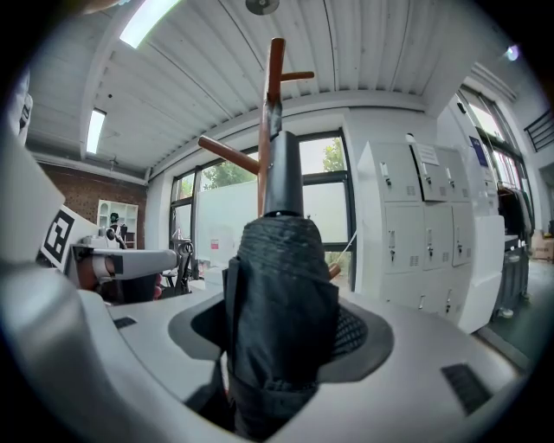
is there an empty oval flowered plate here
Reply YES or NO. NO
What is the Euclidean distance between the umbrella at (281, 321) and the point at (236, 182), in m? 2.2
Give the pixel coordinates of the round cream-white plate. Not in view
